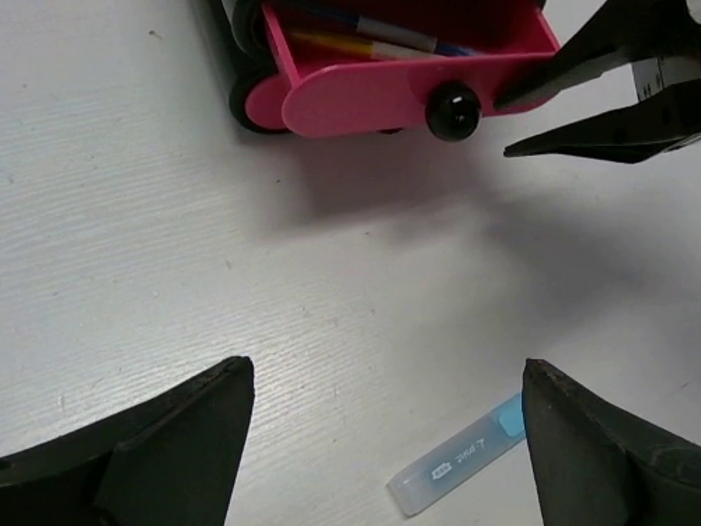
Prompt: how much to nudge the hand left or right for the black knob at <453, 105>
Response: The lateral shift required before the jaws line up with the black knob at <453, 105> is 1.2 in right.

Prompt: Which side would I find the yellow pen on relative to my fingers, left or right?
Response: From the hand's current position, the yellow pen is to the left.

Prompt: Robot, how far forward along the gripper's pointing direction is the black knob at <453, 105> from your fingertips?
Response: Moving straight along its axis, the tool tip reaches the level of the black knob at <453, 105> after 7.2 in.

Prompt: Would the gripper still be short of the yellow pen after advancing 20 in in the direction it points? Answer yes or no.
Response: no

